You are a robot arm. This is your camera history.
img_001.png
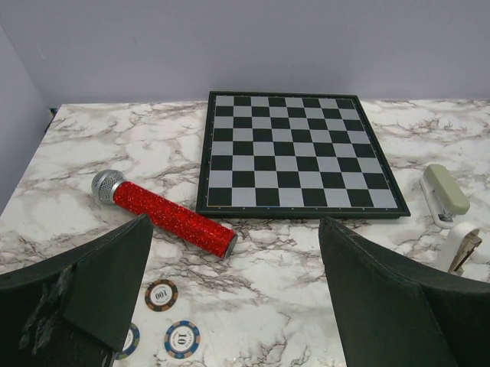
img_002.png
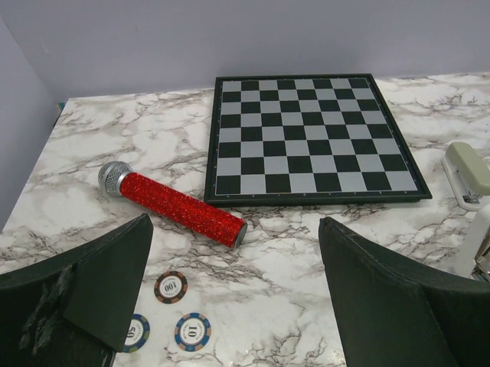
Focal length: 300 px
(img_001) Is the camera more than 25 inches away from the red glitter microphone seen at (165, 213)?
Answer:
Nope.
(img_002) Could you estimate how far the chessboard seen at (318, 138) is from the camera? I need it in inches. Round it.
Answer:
Somewhere near 19 inches.
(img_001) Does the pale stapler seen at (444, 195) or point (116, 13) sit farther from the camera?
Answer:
Point (116, 13) lies farther out.
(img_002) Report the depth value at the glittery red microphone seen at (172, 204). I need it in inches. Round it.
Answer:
Its depth is about 16 inches.
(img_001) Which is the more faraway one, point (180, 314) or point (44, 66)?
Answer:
Point (44, 66) is the farther one.
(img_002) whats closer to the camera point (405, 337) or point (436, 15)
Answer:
That would be point (405, 337).
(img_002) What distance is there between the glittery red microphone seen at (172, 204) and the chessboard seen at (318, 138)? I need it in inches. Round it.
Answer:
~10 inches
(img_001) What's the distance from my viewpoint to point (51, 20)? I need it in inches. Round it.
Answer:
20 inches.
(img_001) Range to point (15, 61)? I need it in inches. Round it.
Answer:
About 21 inches from the camera.
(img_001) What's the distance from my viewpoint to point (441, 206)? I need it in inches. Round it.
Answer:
Approximately 18 inches.
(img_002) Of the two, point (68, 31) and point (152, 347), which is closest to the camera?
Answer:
Point (152, 347) is nearer the lens.
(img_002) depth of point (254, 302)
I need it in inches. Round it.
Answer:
Estimated at 14 inches.
